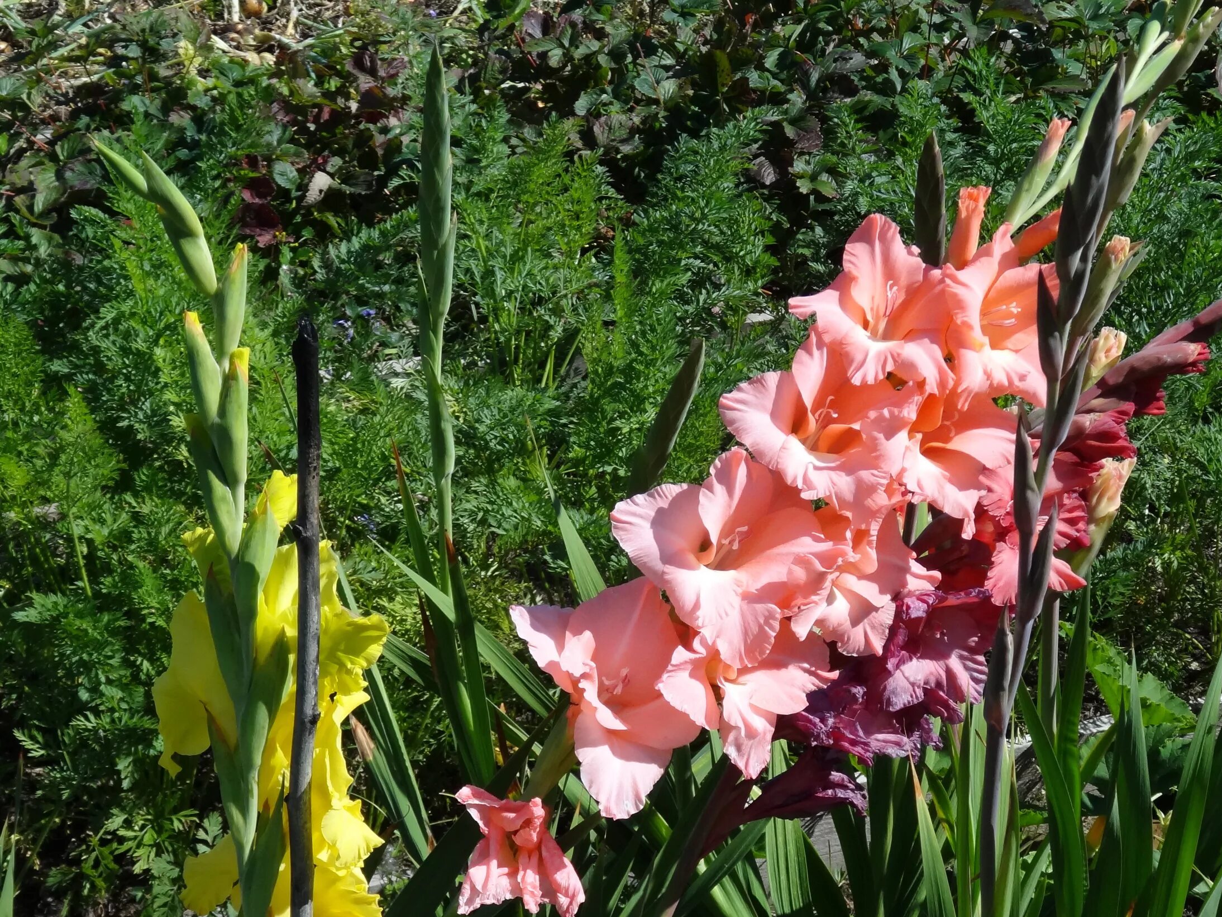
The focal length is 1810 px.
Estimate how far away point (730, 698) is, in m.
0.828
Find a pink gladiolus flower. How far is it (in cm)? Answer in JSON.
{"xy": [732, 552], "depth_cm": 85.5}
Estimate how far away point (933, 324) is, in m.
0.871
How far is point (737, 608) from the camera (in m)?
0.826
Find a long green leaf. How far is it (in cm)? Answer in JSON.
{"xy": [1181, 843], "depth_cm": 109.0}
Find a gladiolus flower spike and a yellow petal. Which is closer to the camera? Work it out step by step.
Gladiolus flower spike: pixel (838, 510), depth: about 83.7 cm
Yellow petal: pixel (190, 686), depth: about 75.9 cm
Compare the depths: 75.9 < 83.7
Closer: yellow petal
